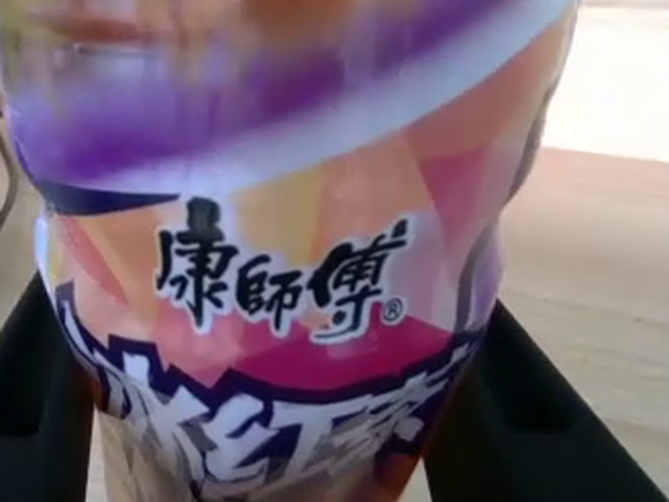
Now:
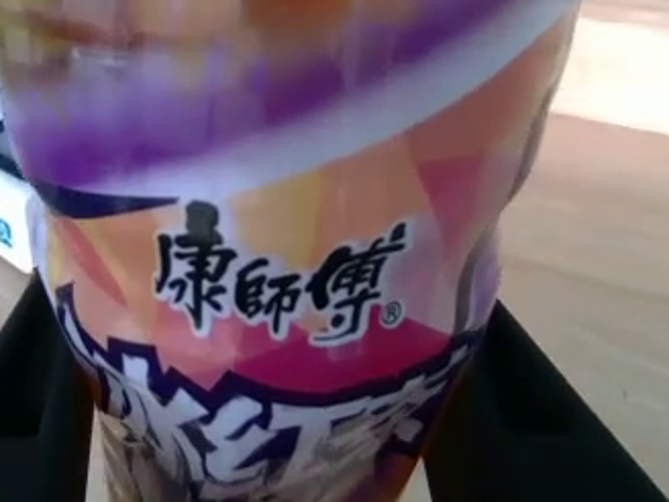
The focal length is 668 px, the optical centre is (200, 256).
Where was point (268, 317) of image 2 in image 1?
moved
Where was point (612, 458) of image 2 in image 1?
on the gripper
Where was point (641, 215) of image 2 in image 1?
[631, 280]
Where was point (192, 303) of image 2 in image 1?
moved
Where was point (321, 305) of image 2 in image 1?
moved
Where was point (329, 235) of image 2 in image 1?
moved
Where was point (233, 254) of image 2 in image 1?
moved
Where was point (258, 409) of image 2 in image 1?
moved
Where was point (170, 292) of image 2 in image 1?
moved
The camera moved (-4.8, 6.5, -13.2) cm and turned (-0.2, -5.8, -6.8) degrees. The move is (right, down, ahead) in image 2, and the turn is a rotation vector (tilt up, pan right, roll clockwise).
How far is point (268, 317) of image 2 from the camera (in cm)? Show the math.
In image 1: it moved, so can't triangulate
Depth by eye: about 7.0 cm
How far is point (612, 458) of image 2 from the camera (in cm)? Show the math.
In image 1: it moves with the camera, so can't triangulate
Depth by eye: about 7.7 cm
